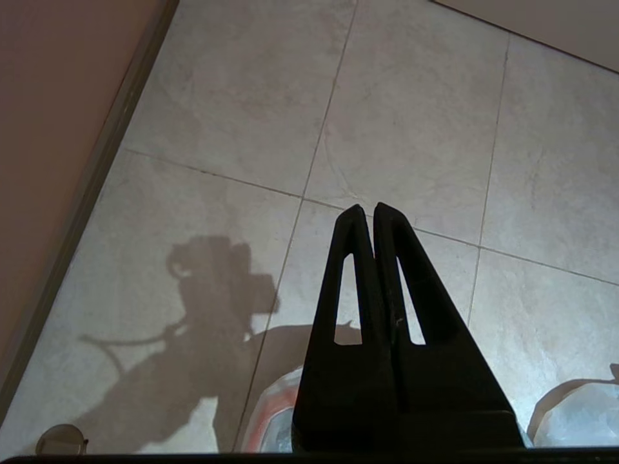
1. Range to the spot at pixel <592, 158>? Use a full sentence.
The scene depth at the spot at pixel <592, 158> is 765 millimetres.
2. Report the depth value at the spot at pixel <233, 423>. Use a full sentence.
In camera coordinates, the spot at pixel <233, 423> has a depth of 608 millimetres.
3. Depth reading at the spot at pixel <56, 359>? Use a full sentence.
Along the camera's viewing axis, the spot at pixel <56, 359> is 615 millimetres out.
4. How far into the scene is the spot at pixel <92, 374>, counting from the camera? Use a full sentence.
Relative to the camera, the spot at pixel <92, 374> sits at a depth of 613 millimetres.
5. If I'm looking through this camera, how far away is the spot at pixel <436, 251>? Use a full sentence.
From the look of it, the spot at pixel <436, 251> is 696 millimetres from the camera.
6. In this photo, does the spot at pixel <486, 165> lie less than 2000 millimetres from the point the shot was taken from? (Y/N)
Y
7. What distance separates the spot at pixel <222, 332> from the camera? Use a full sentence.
In camera coordinates, the spot at pixel <222, 332> has a depth of 643 millimetres.
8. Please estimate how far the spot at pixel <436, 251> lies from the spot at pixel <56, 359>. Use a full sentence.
The spot at pixel <436, 251> and the spot at pixel <56, 359> sit about 601 millimetres from each other.
